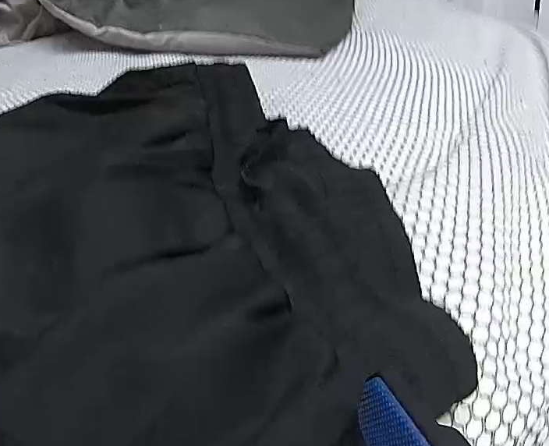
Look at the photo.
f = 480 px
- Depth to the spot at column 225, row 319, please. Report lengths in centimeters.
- About 15.6 centimeters.
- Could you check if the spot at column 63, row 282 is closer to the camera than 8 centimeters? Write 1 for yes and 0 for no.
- 0
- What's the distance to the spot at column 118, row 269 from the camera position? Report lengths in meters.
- About 0.186 meters.
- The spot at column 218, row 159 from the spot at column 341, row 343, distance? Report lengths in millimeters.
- About 152 millimeters.
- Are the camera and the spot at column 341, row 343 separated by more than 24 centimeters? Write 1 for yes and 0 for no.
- 0
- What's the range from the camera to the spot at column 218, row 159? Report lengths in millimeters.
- About 274 millimeters.
